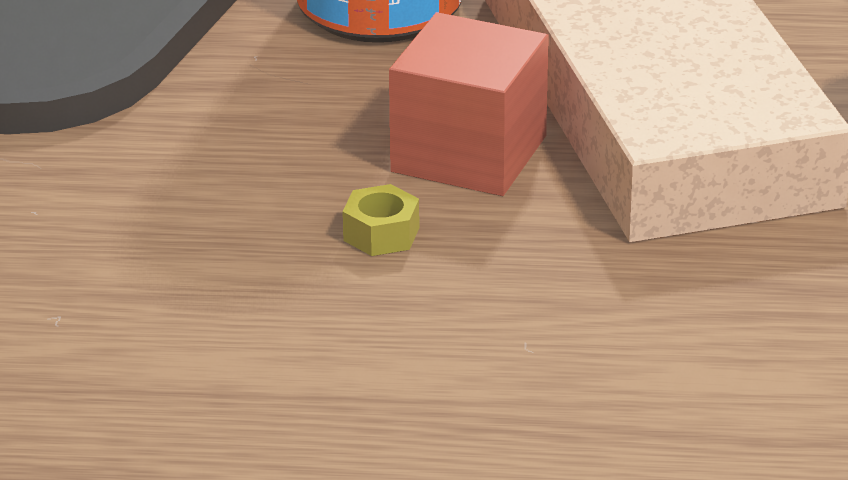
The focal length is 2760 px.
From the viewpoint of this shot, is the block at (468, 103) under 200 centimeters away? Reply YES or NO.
YES
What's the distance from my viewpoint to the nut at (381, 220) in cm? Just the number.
76.5
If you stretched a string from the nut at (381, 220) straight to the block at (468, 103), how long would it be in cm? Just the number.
4.4
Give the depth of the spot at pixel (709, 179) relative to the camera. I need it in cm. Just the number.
76.7
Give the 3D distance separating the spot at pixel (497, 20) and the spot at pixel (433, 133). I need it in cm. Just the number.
9.6
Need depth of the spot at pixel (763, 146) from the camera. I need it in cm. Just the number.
76.6
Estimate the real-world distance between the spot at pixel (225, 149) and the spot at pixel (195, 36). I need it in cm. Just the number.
6.3
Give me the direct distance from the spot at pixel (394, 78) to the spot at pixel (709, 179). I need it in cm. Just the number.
9.4
